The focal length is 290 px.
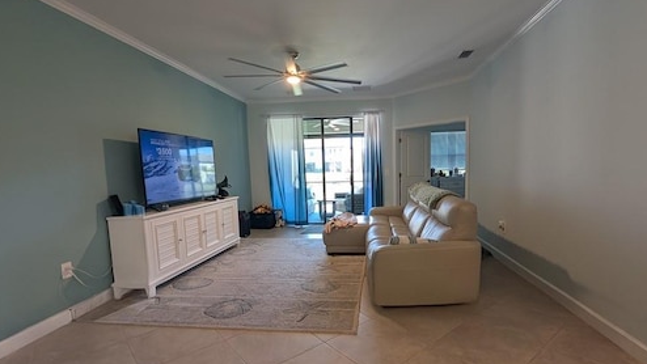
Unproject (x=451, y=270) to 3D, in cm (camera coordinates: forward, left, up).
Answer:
(227, -106, -73)

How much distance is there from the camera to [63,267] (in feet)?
8.23

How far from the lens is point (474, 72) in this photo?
419 centimetres

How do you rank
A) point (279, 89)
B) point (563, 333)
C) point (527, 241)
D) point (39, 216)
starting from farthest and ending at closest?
1. point (279, 89)
2. point (527, 241)
3. point (39, 216)
4. point (563, 333)

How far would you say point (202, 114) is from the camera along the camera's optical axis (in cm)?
461

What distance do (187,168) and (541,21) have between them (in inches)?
159

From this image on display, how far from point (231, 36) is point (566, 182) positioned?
135 inches

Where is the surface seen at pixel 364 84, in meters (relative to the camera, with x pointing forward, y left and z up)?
(4.96, -0.73, 1.63)

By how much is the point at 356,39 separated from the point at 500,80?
5.92 feet

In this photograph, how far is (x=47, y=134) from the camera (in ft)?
8.10

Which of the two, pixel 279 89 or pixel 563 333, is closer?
pixel 563 333

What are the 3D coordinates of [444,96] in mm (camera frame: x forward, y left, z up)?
(4755, -2045, 1417)

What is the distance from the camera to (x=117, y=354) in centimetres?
201

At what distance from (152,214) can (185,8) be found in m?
1.87

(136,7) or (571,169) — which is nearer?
(571,169)

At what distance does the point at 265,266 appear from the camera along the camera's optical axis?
359cm

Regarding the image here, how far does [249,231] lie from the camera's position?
546 centimetres

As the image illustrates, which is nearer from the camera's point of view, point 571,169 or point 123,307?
point 571,169

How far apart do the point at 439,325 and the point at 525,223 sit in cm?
160

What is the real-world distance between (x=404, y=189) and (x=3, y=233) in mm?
5160

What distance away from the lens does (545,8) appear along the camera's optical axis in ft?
8.00

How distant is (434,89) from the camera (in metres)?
4.92

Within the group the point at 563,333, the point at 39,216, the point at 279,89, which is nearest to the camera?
the point at 563,333
